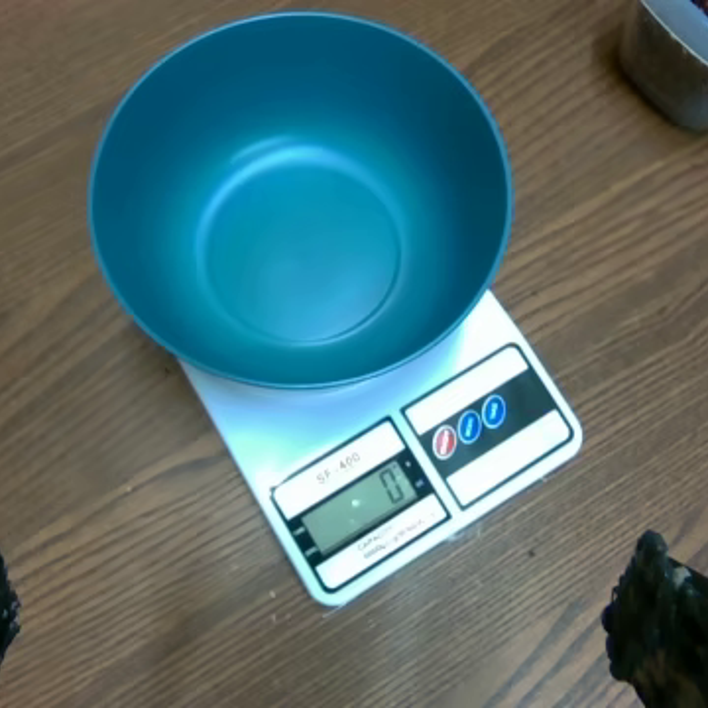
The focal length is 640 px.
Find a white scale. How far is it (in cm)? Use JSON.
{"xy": [382, 459], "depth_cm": 30.3}
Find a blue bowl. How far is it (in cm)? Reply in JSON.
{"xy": [303, 199], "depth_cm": 32.2}
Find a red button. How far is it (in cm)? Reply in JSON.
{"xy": [447, 439], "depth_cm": 30.7}
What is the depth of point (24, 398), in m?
0.33
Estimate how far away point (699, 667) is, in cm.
7.9
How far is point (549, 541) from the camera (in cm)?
31.0
